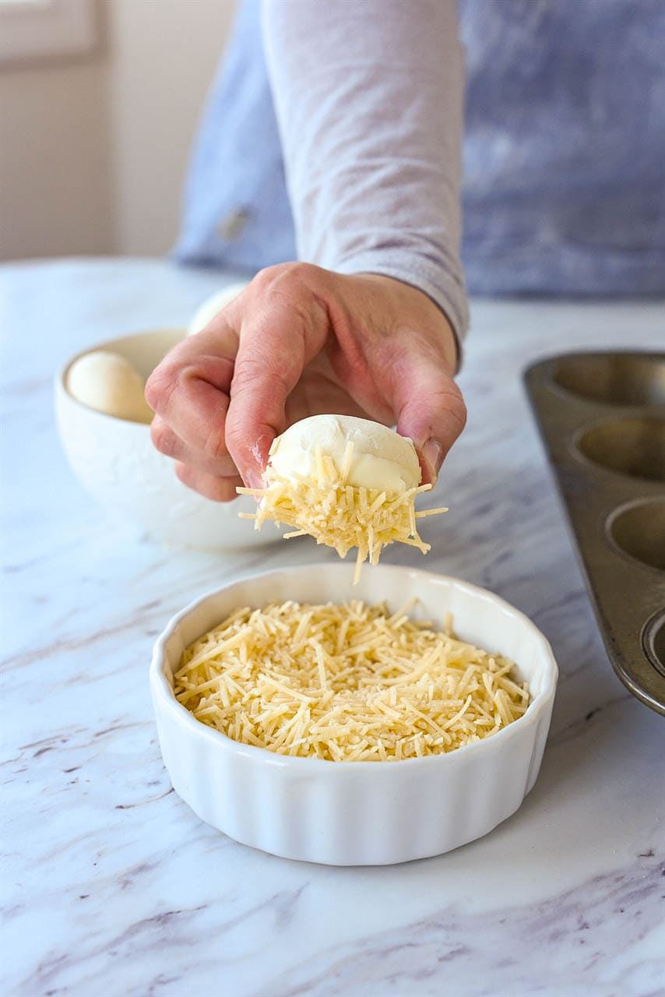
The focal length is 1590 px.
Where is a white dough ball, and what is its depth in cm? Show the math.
Position in the image: (332, 440)
Edge pixels: (274, 442), (418, 462)
Size in the image = √((418 − 274)² + (462 − 442)²) = 145 px
Physical size ≈ 4.5 cm
Depth = focal length × physical size ÷ size in the image = 1590 × 4.5 ÷ 145 = 49.3 cm
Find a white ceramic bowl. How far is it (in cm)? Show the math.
Position in the image: (357, 790)
Edge pixels: (163, 751), (548, 721)
Size in the image = √((548 − 163)² + (751 − 721)²) = 386 px
Physical size ≈ 11.6 cm
Depth = focal length × physical size ÷ size in the image = 1590 × 11.6 ÷ 386 = 47.8 cm
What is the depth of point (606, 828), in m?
0.50
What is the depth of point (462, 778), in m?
0.47
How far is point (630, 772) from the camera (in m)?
0.52
